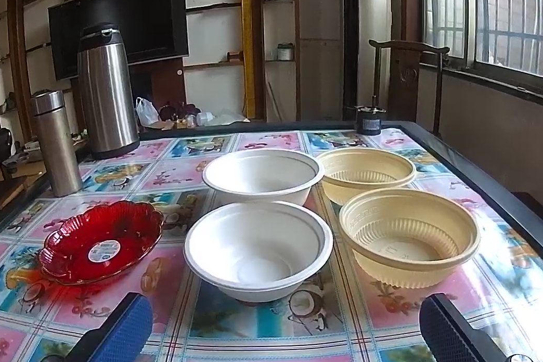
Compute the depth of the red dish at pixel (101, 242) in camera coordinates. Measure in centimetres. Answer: Approximately 34.7 cm.
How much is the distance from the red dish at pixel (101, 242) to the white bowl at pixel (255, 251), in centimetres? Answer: Approximately 19.6 cm.
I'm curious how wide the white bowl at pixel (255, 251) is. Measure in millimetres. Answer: Approximately 123 mm.
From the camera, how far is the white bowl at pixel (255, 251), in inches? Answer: Approximately 12.9 in.
